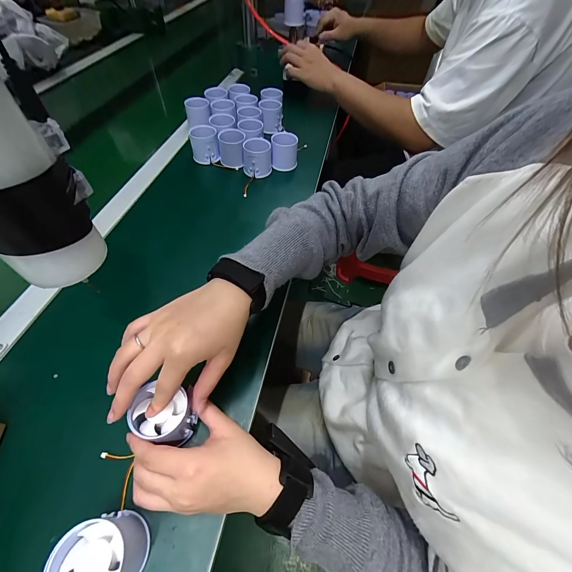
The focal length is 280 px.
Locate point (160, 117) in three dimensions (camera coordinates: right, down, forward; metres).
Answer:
(-0.484, -0.651, 1.094)

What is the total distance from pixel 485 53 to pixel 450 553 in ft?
2.357

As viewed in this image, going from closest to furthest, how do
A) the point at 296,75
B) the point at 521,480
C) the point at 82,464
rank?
the point at 521,480 → the point at 82,464 → the point at 296,75

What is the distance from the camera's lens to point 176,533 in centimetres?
24.8

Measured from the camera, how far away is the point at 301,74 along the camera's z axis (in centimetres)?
69.6

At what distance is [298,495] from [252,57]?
1.075 m

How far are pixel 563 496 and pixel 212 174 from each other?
0.602 meters

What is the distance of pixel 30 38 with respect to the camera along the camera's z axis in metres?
0.733

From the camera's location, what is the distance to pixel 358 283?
1343 mm

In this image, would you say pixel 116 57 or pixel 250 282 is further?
pixel 116 57

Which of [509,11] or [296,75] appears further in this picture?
[296,75]

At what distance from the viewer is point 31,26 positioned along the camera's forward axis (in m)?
0.760

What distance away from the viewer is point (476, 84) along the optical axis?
1.751 feet

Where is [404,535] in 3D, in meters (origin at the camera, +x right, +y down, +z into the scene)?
(0.110, 0.231, 0.261)

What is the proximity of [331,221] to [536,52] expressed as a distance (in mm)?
563

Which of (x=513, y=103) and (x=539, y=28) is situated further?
(x=513, y=103)

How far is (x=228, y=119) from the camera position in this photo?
0.577m

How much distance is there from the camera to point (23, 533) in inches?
9.53

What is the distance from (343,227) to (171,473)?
291 millimetres

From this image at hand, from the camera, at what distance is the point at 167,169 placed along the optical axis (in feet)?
1.712

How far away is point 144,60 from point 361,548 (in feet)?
4.175

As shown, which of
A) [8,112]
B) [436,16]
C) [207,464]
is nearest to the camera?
[8,112]

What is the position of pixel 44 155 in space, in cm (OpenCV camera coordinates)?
(-13.0, -7.0, 15.2)
